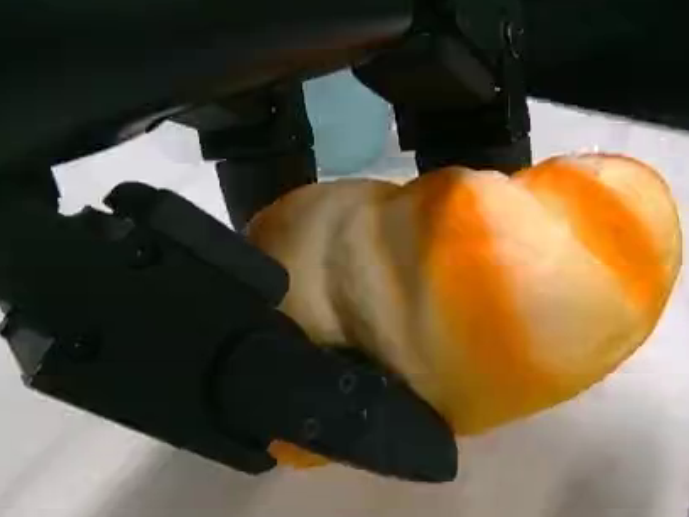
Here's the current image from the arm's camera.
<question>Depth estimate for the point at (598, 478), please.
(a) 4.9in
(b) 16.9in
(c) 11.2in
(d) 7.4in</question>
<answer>(d) 7.4in</answer>
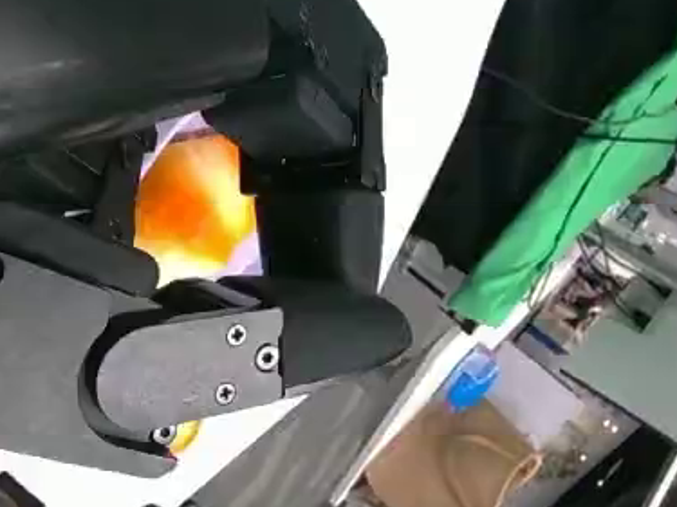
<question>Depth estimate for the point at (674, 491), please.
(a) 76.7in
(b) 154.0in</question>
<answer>(b) 154.0in</answer>
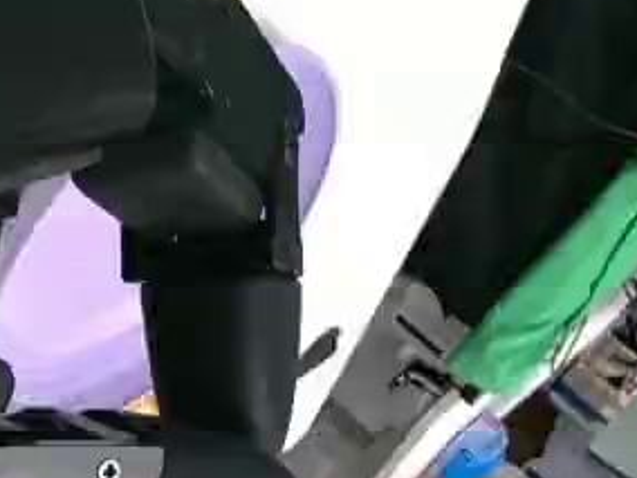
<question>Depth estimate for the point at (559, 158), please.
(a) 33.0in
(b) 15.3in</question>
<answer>(a) 33.0in</answer>
